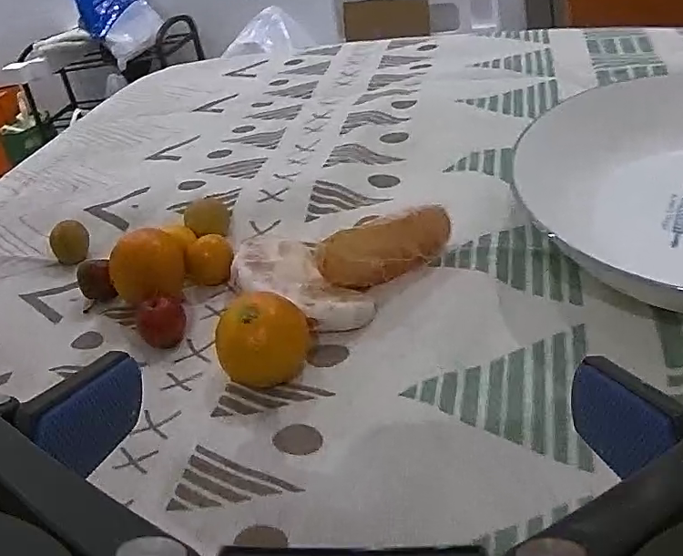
The distance from the camera to the bigger orange at (147, 265) comes out to 0.329 metres.
Of the small red fruit at (161, 322) and the table at (516, 416), the more remote from the camera is the small red fruit.
With the spot at pixel (288, 517) set to zero depth, the spot at pixel (314, 105) sits at 0.288 metres.
The small orange fruit at (208, 258) lies at roughly 0.346 metres from the camera.
Of the two, the round orange at (263, 338) and the spot at pixel (240, 71), the farther is the spot at pixel (240, 71).
The distance from the camera to the spot at pixel (478, 149) comes out to 0.402 metres.
Measured in 3D, the distance from the small red fruit at (161, 322) to the spot at pixel (247, 268) is 0.049 metres.
The spot at pixel (247, 268) appears at a camera distance of 0.325 metres.
